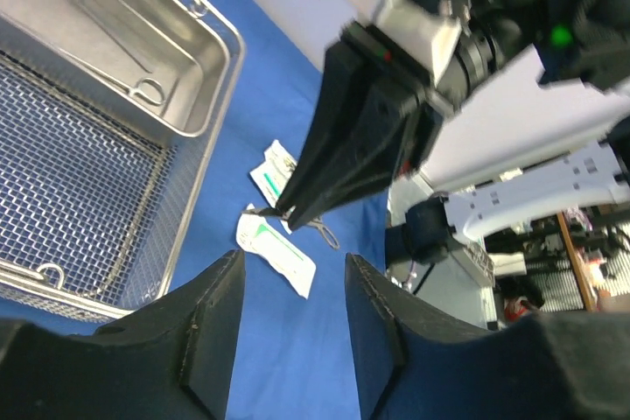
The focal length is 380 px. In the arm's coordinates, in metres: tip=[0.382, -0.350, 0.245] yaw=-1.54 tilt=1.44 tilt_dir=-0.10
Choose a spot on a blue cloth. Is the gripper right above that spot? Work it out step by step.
Blue cloth: pixel (292, 374)
Spot straight below the gripper: (95, 337)
Error right in the image ~ 0.215 m
Error up in the image ~ -0.009 m
Image right, in the arm's axes = (cos(yaw), sin(yaw)) = (cos(-1.54), sin(-1.54)) = (0.031, -1.000)
Image up, in the arm's axes = (-sin(yaw), cos(yaw)) = (1.000, 0.031)
Move = error right * image right + error up * image up = 0.215 * (0.031, -1.000) + (-0.009) * (1.000, 0.031) = (-0.002, -0.215) m
New position = tip + move = (0.382, -0.350) + (-0.002, -0.215) = (0.380, -0.565) m
Length of the move = sqrt((-0.002)**2 + (-0.215)**2) = 0.215 m
Lined up (within 0.02 m)? 0.215 >= 0.02, so no
